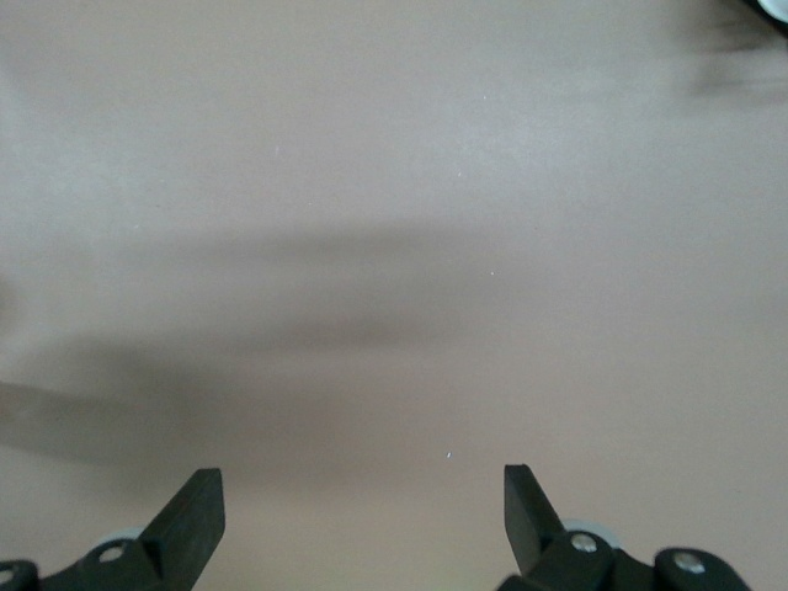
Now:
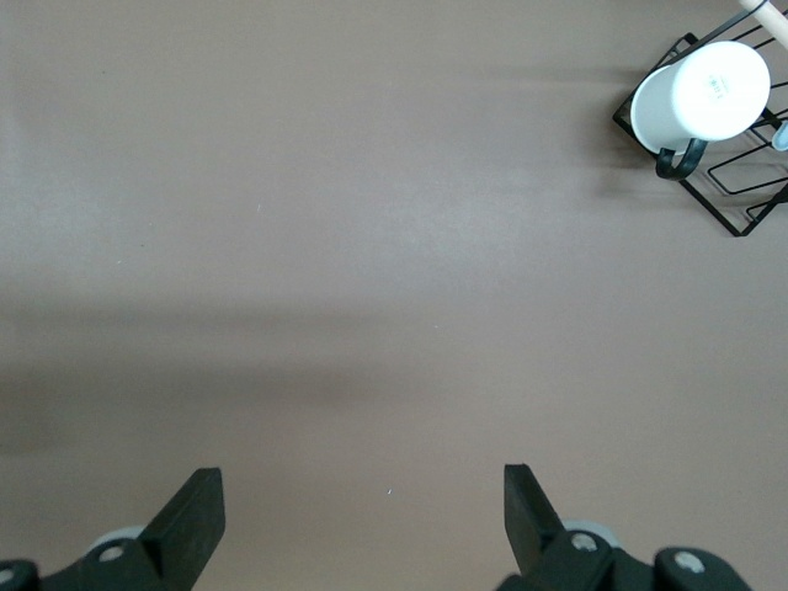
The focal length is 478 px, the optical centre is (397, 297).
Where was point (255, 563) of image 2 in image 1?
[315, 525]
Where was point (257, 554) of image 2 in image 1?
[316, 517]
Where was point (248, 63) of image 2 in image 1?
out of view
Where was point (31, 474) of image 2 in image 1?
[90, 445]
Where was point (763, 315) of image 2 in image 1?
out of view
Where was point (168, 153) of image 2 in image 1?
[168, 96]
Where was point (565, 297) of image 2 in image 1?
[650, 228]
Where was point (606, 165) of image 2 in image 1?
[707, 51]
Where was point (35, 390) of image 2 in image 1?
[77, 365]
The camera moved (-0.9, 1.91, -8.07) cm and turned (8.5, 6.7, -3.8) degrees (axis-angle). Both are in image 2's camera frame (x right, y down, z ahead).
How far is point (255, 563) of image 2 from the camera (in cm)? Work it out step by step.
Same point in image 1: (315, 525)
Lens distortion: small
Corrected for the turn = (315, 525) rotated by (-8.5, -6.7, 3.8) degrees = (226, 620)
Disparity in y = 620 - 563 = 57 px
Pixels from centre = 620 - 297 = 323 px
Depth = (focal length * move down - pixels from centre * move ahead) / disparity = (478 * 1.91 - 323 * (-8.07)) / 57 = (912.98 - (-2606.61)) / 57 = 3519.59 / 57 = 61.7 cm
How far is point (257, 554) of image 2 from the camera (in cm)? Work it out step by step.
Same point in image 1: (316, 517)
Lens distortion: small
Corrected for the turn = (316, 517) rotated by (-8.5, -6.7, 3.8) degrees = (228, 610)
Disparity in y = 610 - 554 = 56 px
Pixels from centre = 610 - 297 = 313 px
Depth = (focal length * move down - pixels from centre * move ahead) / disparity = (478 * 1.91 - 313 * (-8.07)) / 56 = (912.98 - (-2525.91)) / 56 = 3438.89 / 56 = 61.4 cm
